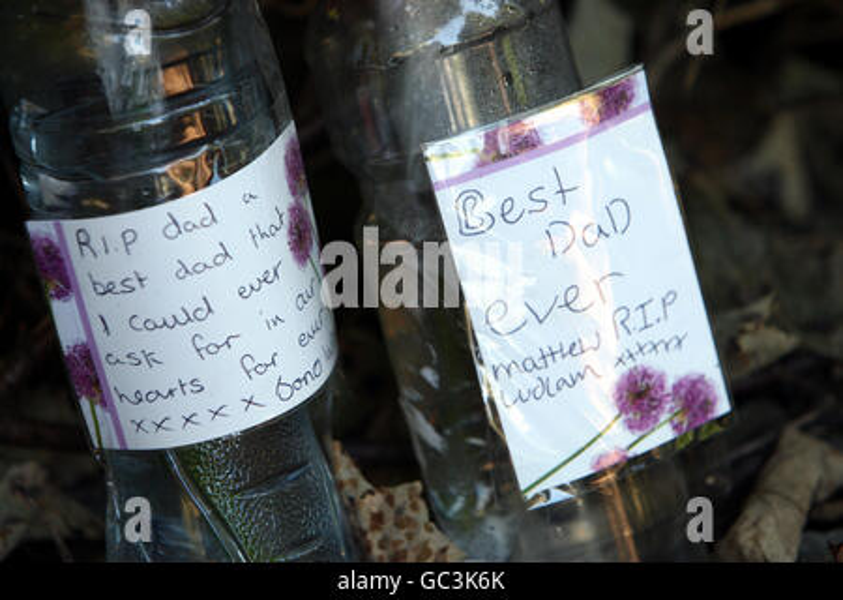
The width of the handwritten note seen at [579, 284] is 5.7 cm.
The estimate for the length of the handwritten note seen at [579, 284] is 9.0 cm.
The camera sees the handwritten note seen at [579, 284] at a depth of 37.9 cm.
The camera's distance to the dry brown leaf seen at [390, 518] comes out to 40.7 cm.
